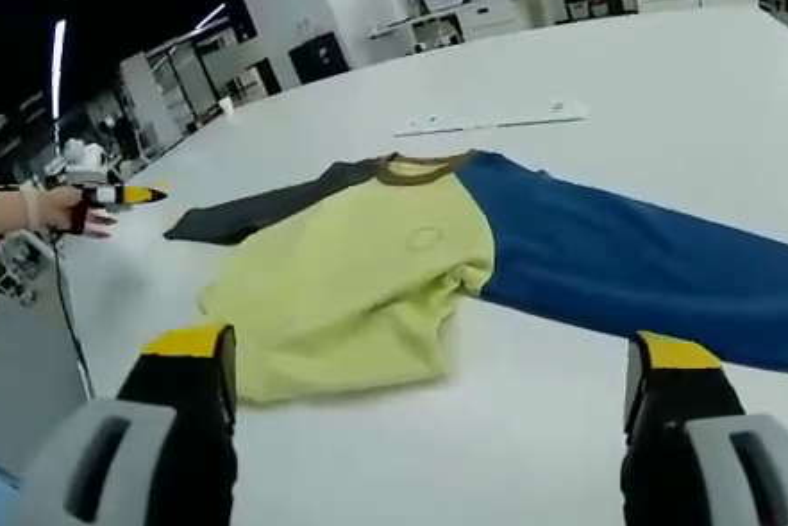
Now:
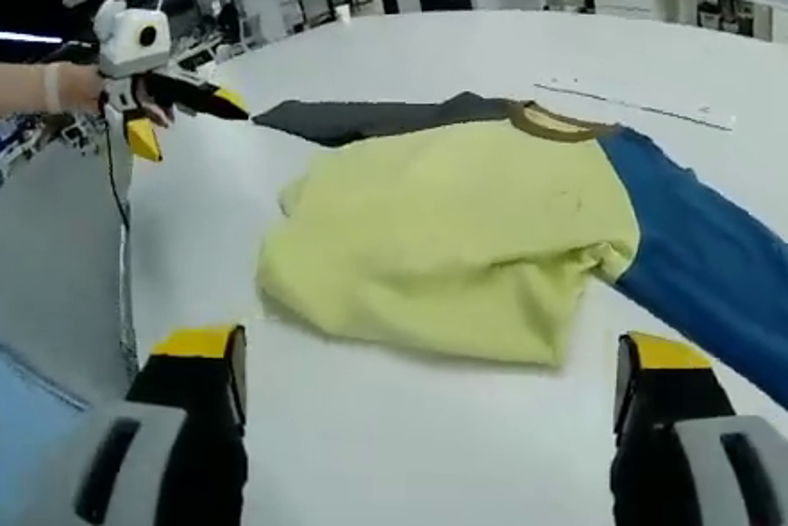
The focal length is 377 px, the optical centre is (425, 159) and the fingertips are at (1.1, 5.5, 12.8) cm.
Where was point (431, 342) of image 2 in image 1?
[335, 386]
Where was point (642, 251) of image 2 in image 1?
[500, 260]
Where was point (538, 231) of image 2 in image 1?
[407, 269]
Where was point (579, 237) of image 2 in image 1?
[442, 264]
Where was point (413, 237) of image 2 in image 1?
[306, 304]
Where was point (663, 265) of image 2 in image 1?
[524, 265]
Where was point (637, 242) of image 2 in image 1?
[493, 254]
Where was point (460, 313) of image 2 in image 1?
[351, 357]
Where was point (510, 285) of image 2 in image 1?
[386, 323]
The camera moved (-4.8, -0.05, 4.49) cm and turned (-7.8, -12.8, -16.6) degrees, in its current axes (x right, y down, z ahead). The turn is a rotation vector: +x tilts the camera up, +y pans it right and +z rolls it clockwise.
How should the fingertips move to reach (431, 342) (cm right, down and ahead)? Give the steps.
Match in image 1: (335, 386)
Lens distortion: too large to triangulate
Depth ≈ 19.2 cm
Right of the camera ≈ 0.3 cm
Down from the camera ≈ 10.2 cm
Offset = (right, down, depth) − fingertips = (0.3, 10.2, 19.2) − (1.1, 5.5, 12.8) = (-0.8, 4.7, 6.4) cm
Would closing now pinch that exact spot? no
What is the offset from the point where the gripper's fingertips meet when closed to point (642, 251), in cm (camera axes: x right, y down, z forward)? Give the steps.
Match in image 1: (500, 260)
Lens distortion: too large to triangulate
Depth ≈ 21.0 cm
Right of the camera ≈ 14.0 cm
Down from the camera ≈ 5.9 cm
Offset = (right, down, depth) − fingertips = (14.0, 5.9, 21.0) − (1.1, 5.5, 12.8) = (12.9, 0.4, 8.2) cm
Would closing now pinch that exact spot? no
